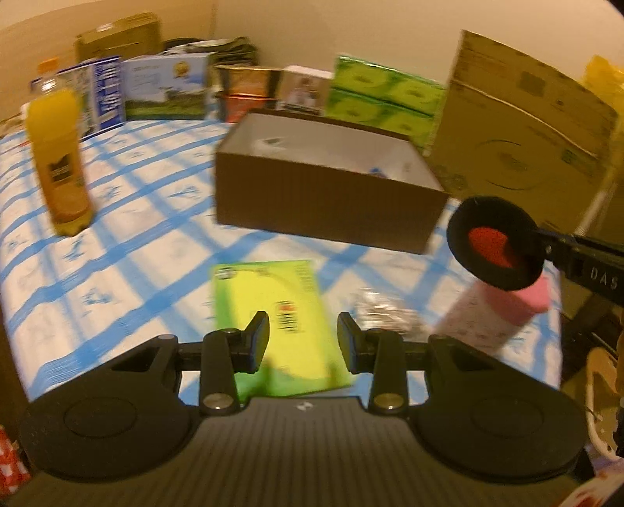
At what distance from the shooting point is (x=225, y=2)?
4.148 ft

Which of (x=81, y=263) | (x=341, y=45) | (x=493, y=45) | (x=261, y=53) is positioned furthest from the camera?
(x=261, y=53)

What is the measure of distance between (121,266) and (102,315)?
0.267ft

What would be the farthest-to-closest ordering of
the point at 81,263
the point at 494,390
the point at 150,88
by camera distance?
the point at 150,88, the point at 81,263, the point at 494,390

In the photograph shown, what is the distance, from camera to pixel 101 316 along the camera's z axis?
0.272 m

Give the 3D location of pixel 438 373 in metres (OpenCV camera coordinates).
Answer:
(0.039, 0.036, 0.072)

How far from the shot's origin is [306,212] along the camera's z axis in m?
0.410

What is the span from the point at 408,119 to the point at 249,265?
556 mm

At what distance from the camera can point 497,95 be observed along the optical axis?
45.3 cm

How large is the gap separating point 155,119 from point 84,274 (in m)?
0.635

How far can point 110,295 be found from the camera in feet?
0.973

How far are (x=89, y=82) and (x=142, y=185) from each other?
44.0 cm

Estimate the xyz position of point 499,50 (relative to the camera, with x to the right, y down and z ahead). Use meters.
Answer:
(0.405, -0.409, 0.397)

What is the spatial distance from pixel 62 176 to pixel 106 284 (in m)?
0.177

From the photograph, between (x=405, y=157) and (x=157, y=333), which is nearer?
(x=157, y=333)

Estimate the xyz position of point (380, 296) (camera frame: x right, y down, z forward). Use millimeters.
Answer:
(100, 65, 370)

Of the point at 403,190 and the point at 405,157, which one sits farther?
the point at 405,157

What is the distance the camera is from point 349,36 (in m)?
1.052

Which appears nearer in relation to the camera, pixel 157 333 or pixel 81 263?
pixel 157 333

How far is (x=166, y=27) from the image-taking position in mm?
1179

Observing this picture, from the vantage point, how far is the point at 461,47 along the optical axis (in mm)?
449

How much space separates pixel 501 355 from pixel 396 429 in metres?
0.384

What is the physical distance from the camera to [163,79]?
0.673m
